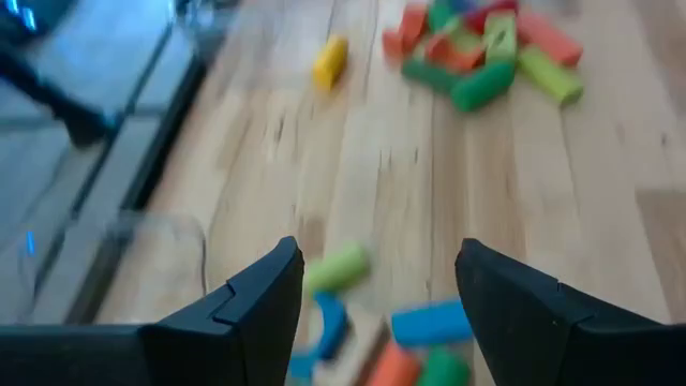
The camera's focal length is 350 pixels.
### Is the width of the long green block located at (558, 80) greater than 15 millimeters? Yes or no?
Yes.

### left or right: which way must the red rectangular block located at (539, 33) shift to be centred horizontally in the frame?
Left.

